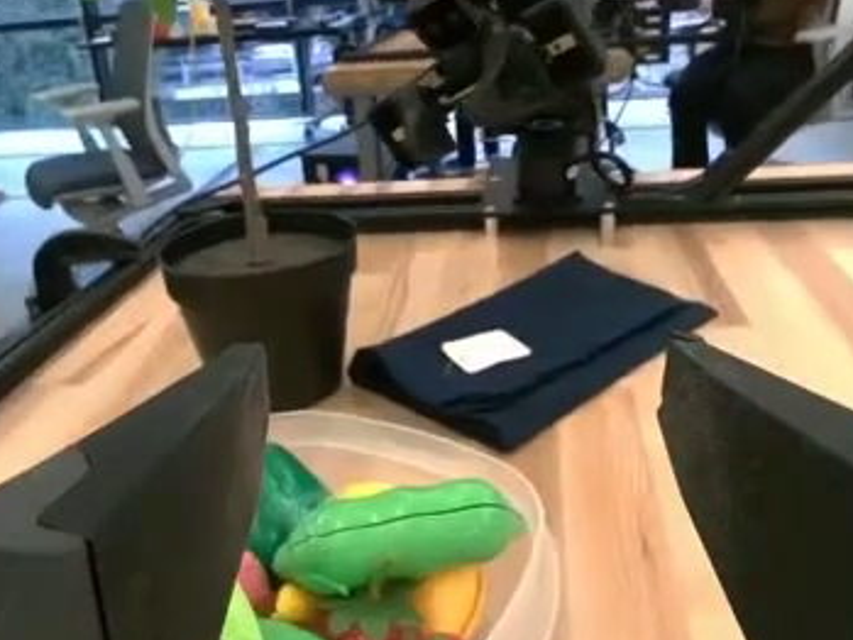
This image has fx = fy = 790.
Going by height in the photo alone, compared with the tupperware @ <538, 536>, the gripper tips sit higher.
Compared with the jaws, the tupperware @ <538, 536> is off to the right.
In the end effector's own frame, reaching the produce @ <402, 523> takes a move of 4 mm to the left, 136 mm down and 132 mm forward.
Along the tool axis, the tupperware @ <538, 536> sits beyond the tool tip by 132 mm.
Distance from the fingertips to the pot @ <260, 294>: 332 mm.
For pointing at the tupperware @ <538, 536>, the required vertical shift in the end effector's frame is down.
